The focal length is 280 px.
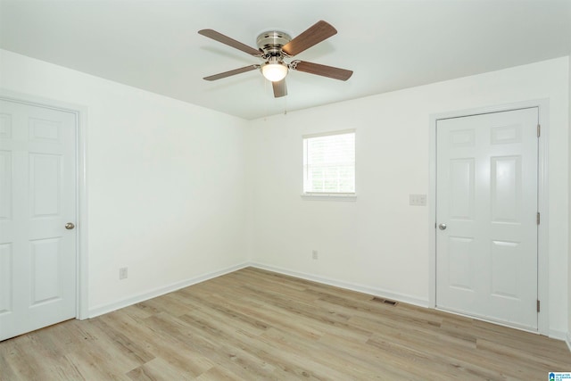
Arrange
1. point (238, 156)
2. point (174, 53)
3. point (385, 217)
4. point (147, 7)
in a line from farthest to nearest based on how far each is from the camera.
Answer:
1. point (238, 156)
2. point (385, 217)
3. point (174, 53)
4. point (147, 7)

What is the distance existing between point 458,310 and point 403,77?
8.48ft

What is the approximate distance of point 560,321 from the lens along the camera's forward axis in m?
2.52

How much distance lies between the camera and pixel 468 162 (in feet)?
9.73

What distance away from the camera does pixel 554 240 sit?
101 inches

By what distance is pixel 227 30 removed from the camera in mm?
2094

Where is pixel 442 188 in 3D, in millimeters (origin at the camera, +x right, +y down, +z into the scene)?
(1767, -20, 3117)

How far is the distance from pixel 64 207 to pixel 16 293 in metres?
0.84

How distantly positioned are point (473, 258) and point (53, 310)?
432cm

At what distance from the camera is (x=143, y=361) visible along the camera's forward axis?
2.20 meters

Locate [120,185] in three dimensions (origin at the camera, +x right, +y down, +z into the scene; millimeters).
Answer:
(-1875, -61, 3164)

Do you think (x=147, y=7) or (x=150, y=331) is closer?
(x=147, y=7)

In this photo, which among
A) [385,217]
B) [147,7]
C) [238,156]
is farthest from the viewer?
[238,156]

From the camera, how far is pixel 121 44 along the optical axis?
229 centimetres

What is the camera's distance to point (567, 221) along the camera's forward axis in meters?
2.49

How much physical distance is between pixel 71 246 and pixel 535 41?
15.1 feet

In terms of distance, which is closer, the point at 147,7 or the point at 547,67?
the point at 147,7

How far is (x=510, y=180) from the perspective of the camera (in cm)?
276

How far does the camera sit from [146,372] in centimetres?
208

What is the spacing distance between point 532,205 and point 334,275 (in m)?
2.32

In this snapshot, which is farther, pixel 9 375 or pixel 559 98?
pixel 559 98

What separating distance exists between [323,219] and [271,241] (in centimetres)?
106

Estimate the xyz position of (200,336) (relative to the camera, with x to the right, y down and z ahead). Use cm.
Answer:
(-79, 135, 257)
